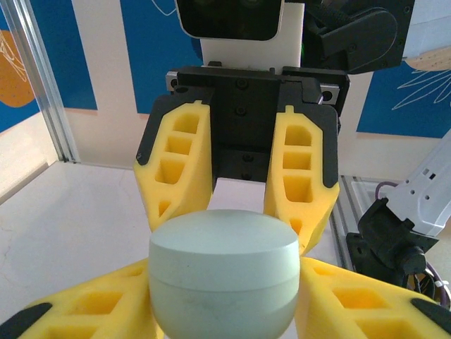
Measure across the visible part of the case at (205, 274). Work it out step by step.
Actual span ≈ 3.8 cm
Edges: (149, 274), (299, 274)
Apparent span = 299 - 149 = 150 px
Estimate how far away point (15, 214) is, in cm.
57.4
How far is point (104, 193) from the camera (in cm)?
64.0
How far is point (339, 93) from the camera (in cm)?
14.1
